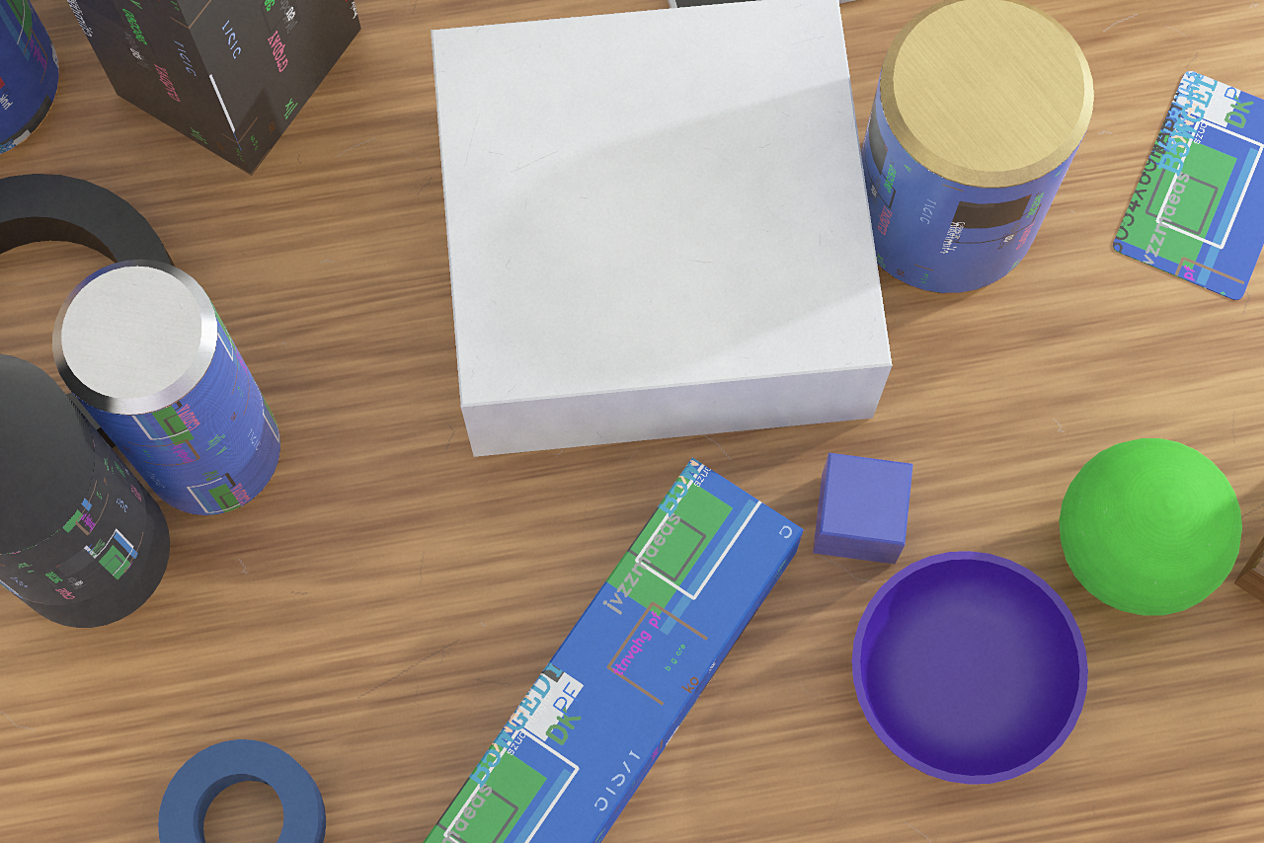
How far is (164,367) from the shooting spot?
66.0 centimetres

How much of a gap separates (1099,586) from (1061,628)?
0.076ft

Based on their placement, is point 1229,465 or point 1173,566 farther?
point 1229,465

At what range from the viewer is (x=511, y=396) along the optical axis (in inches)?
28.78

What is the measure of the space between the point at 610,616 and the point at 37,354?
25.1cm

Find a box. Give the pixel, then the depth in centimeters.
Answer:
[657,225], 75.0 centimeters

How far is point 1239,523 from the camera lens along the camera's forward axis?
2.409 feet

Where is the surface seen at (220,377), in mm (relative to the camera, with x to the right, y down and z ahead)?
(-135, -14, 680)

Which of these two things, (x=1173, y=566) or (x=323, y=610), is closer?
(x=1173, y=566)

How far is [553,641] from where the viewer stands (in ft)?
2.52

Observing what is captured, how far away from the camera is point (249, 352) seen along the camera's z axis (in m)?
0.80

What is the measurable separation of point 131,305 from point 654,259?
188 millimetres

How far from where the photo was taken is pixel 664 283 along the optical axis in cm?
74.4

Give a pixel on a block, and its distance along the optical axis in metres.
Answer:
(863, 508), 0.753 metres

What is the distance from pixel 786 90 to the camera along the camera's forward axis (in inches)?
30.18

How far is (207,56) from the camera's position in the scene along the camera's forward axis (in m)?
0.73

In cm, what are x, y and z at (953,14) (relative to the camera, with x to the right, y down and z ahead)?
(11.2, -14.2, 72.4)

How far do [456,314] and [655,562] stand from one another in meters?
0.11
